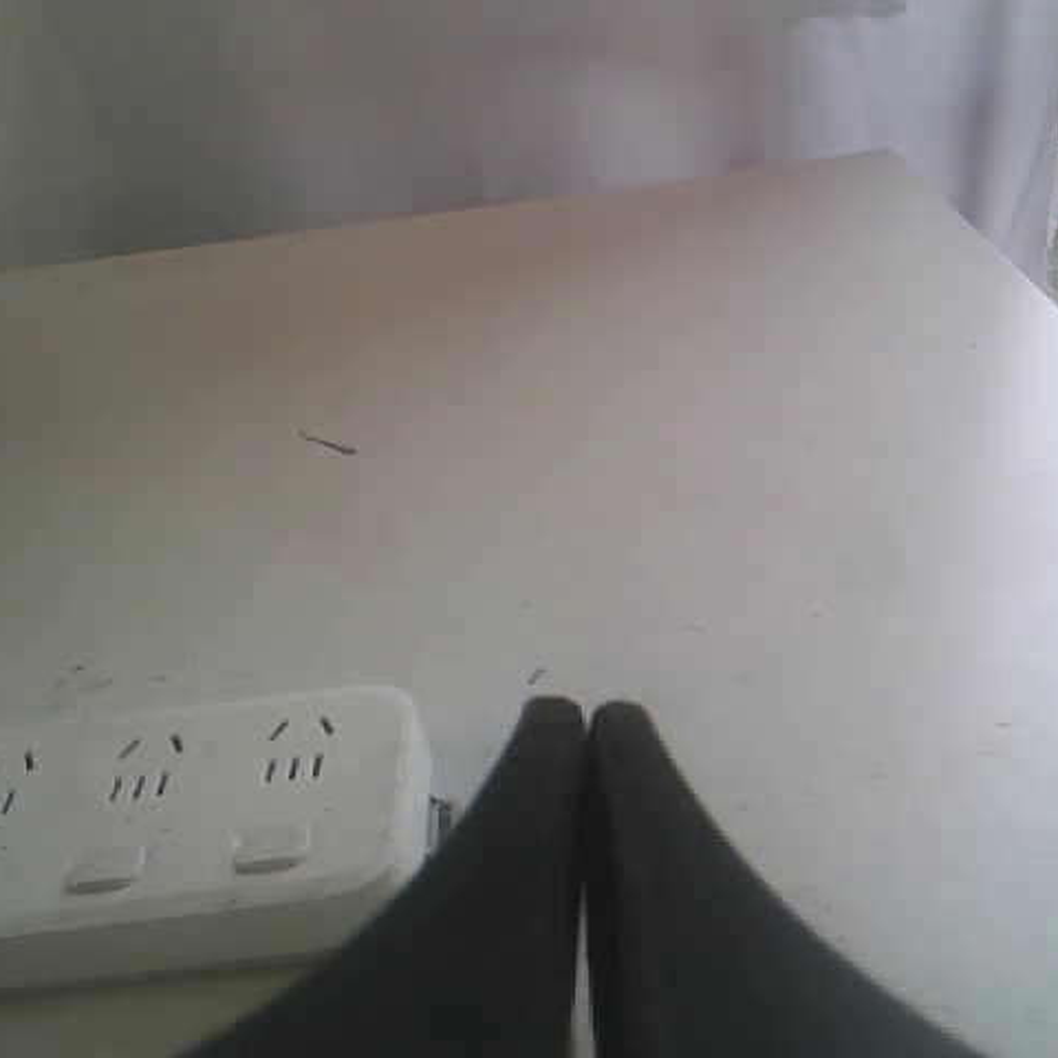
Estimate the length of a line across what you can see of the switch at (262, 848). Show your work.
True size ≈ 1.9 cm
Edges: (236, 848), (309, 848)
Size in the image = 309 - 236 = 73 px
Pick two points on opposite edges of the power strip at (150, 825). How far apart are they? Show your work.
True size ≈ 7.1 cm
Edges: (137, 714), (167, 971)
Size in the image = √((167 - 137)² + (971 - 714)²) = 259 px
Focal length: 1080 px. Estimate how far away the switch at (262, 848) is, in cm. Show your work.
Distance from the camera = focal length · true size / size in the image = 1080 · 1.9 / 73 = 28.1 cm
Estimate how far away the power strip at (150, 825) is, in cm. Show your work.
Distance from the camera = focal length · true size / size in the image = 1080 · 7.1 / 259 = 29.6 cm
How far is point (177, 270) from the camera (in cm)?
64.7
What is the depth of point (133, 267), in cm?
65.5
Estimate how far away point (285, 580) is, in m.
0.416
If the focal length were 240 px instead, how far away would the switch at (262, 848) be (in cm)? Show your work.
Distance from the camera = focal length · true size / size in the image = 240 · 1.9 / 73 = 6.2 cm
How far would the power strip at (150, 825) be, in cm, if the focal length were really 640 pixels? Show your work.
Distance from the camera = focal length · true size / size in the image = 640 · 7.1 / 259 = 17.5 cm
